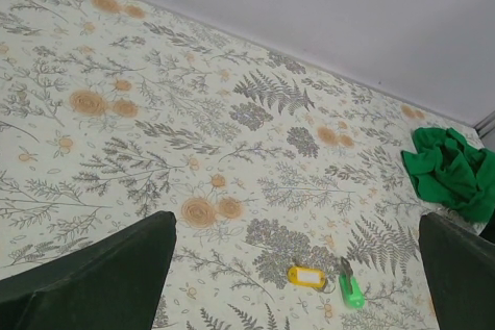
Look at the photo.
- the yellow-tagged key at (310,277) axial distance ahead of gripper (centimeters): 12.6
- the yellow-tagged key at (310,277) offset left or right of the jaws (centimeters; positive means right): 1.0
